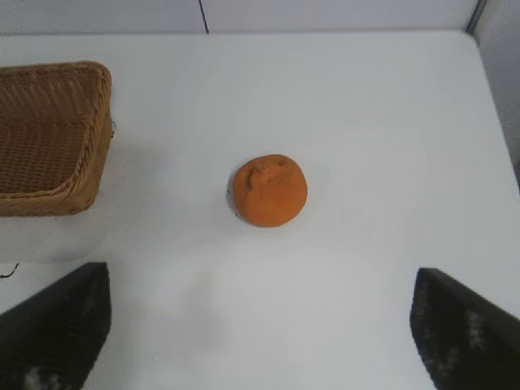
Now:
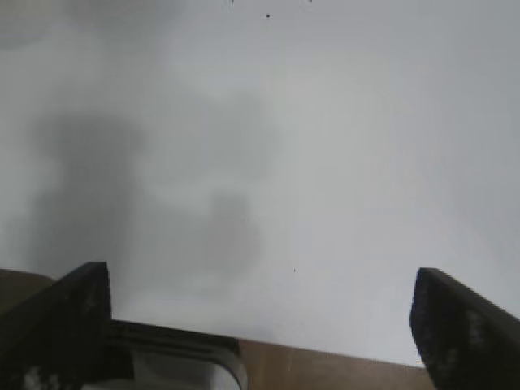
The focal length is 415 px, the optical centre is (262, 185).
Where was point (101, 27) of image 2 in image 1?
[137, 254]
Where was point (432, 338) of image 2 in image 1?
on the gripper
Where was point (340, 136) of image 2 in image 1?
[322, 329]
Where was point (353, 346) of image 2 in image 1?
out of view
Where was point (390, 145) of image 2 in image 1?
[362, 335]
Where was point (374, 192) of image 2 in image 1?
[355, 377]
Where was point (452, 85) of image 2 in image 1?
[401, 283]
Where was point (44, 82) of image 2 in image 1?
hidden
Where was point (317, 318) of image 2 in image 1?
out of view
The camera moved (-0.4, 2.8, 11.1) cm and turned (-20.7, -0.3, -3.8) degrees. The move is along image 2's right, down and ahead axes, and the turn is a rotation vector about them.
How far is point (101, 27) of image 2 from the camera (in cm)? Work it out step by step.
Match in image 1: (137, 254)
Lens distortion: small
Without the rotation = (137, 254) rotated by (20.7, 0.3, 3.8) degrees = (139, 94)
Disparity in y = 94 − 27 = 67 px
Pixels from centre = 94 − 185 = -91 px
Depth = (focal length × move down − pixels from centre × move ahead) / disparity = (415 × 2.8 − (-91) × 11.1) / 67 = (1162 − (-1010.1)) / 67 = 2172.1 / 67 = 32.4 cm
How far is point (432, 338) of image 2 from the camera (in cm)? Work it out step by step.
Match in image 1: it moves with the camera, so can't triangulate
Estimated depth ≈ 11.0 cm
